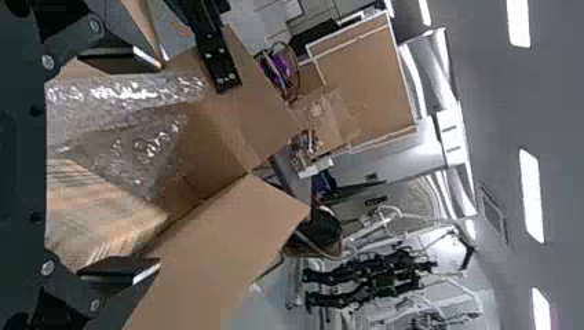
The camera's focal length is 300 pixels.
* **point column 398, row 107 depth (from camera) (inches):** 141.8
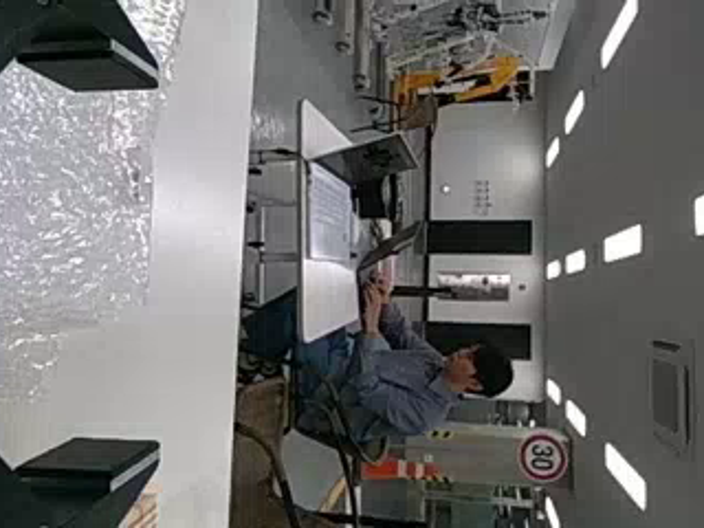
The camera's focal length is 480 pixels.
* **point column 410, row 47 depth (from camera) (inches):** 204.2
